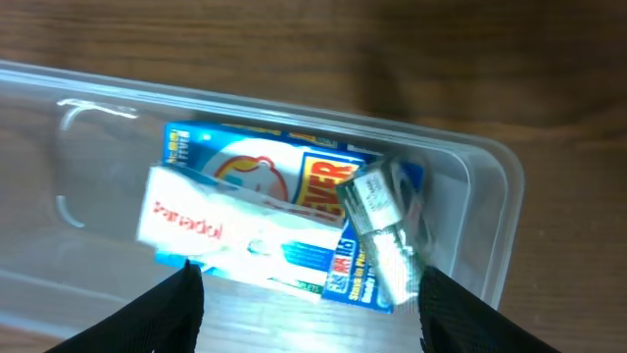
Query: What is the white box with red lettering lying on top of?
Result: The blue box
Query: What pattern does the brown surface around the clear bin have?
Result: Wood grain
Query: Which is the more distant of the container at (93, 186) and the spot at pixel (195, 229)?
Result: container at (93, 186)
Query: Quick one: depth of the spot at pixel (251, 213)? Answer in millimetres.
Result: 187
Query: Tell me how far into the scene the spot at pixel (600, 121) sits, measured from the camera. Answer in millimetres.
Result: 217
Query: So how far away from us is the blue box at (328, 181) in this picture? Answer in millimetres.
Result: 210
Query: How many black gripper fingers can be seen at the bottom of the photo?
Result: There are two black gripper fingers.
